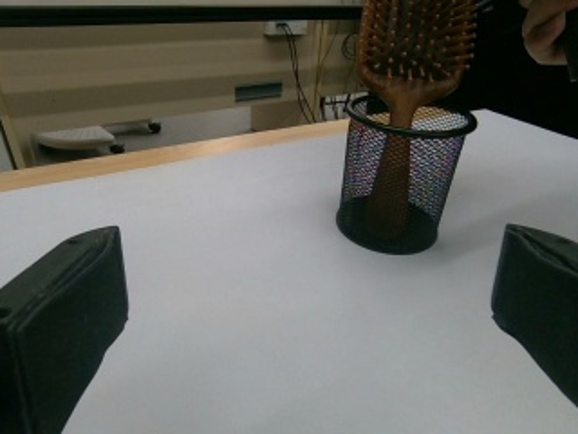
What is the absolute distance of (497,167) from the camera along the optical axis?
0.456m

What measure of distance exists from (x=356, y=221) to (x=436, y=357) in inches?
4.60

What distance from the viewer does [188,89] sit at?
1409 mm

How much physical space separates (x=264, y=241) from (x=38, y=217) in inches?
7.41

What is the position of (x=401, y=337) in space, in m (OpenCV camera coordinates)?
(0.065, 0.070, 0.232)

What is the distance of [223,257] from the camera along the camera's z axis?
284mm

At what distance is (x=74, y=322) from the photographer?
0.067 meters

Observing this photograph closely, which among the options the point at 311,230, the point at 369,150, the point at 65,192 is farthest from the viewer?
the point at 65,192

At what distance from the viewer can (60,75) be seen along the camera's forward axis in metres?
1.176

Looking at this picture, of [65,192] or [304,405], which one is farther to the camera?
[65,192]

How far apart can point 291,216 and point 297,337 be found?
13.3cm

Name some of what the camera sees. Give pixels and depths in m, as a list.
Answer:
- cup (407,181): 0.275 m

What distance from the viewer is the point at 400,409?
19.3 cm

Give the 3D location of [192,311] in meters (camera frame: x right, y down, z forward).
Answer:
(-0.059, 0.058, 0.237)

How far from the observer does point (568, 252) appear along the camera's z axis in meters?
0.077

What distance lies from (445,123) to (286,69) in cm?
136.6

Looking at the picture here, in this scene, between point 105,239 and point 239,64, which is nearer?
point 105,239

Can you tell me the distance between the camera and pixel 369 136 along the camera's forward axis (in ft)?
0.884
